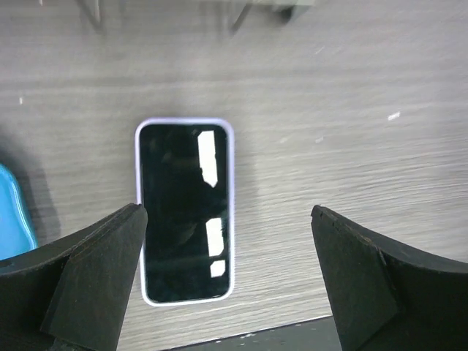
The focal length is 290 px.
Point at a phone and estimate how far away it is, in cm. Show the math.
Pixel: (186, 212)
Endpoints: (184, 118), (184, 304)
Size in pixels = 304 - 118 = 186 px
Real size ~ 15.1 cm
Distance from the camera = focal length * real size / size in pixels = 290 * 15.1 / 186 = 23.5 cm
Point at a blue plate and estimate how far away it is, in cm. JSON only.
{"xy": [14, 212], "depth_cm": 19.5}
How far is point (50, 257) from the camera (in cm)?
7.8
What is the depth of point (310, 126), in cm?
25.5
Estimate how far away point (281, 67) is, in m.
0.244
